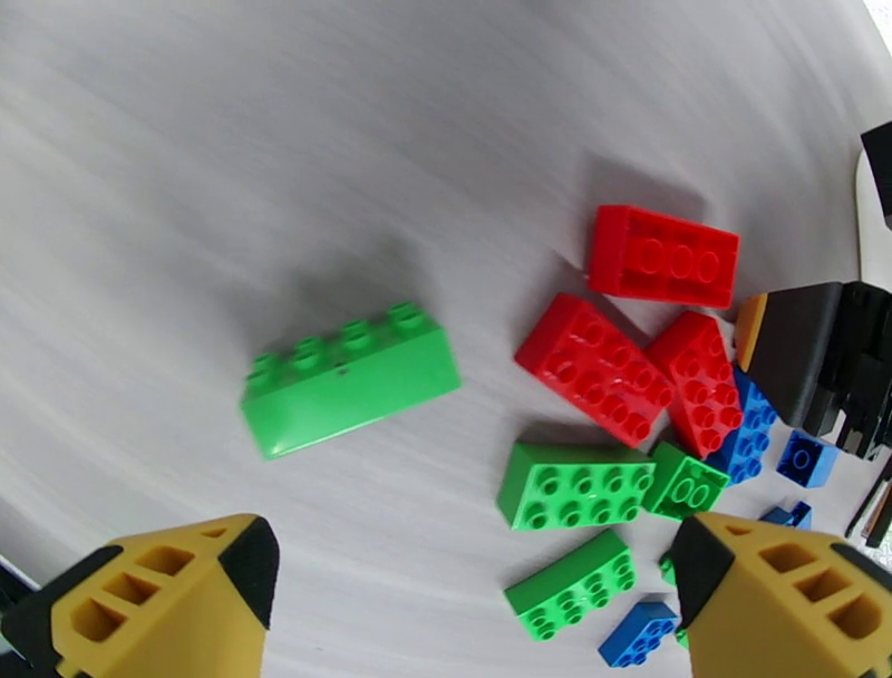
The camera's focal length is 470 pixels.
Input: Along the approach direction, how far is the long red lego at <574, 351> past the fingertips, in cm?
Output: 8.1
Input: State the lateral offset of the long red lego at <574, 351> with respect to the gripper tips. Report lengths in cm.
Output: right 3.7
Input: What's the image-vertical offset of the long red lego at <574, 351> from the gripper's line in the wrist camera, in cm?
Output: up 0.3
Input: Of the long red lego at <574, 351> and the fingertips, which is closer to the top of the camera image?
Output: the long red lego at <574, 351>
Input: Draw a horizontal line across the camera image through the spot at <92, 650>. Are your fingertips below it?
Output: no
